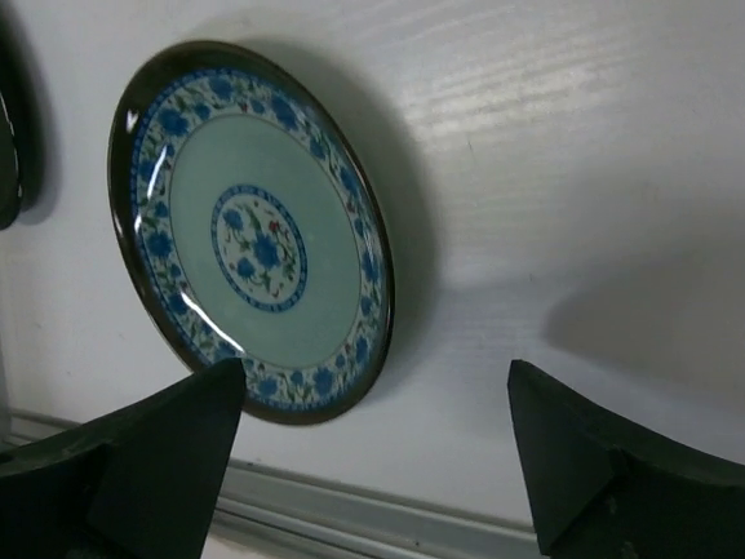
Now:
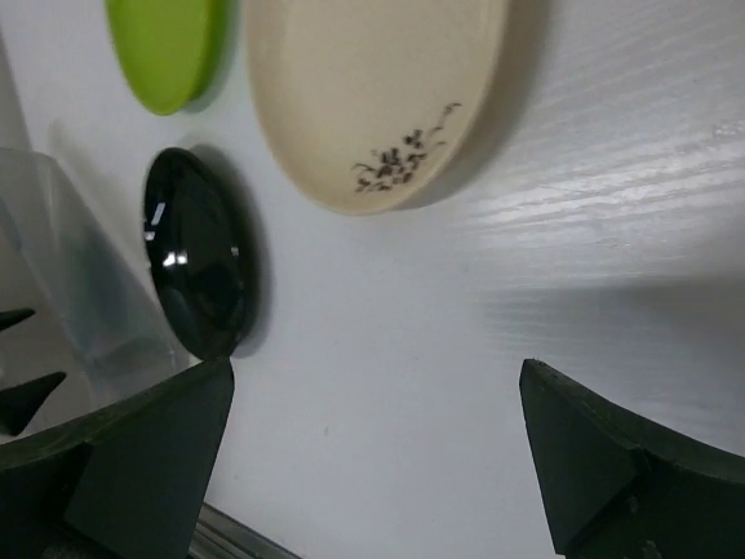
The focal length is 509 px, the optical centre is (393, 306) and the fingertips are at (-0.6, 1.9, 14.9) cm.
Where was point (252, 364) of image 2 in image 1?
[47, 232]
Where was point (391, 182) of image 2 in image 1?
out of view
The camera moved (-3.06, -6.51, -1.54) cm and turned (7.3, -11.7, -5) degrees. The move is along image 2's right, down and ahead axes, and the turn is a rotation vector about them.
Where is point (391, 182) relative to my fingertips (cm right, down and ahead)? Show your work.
Same point in image 1: out of view, so can't triangulate
Depth ≈ 21.2 cm
Right of the camera = (x - centre x) · depth / focal length = (391 - 393) · 21.2 / 509 = -0.1 cm
Down from the camera = (y - centre y) · depth / focal length = (182 - 306) · 21.2 / 509 = -5.2 cm
From the fingertips = (right, down, depth) - fingertips = (-0.1, -5.2, 21.2) - (-0.6, 1.9, 14.9) = (0.5, -7.1, 6.3) cm
Would the fingertips close on that exact spot? no
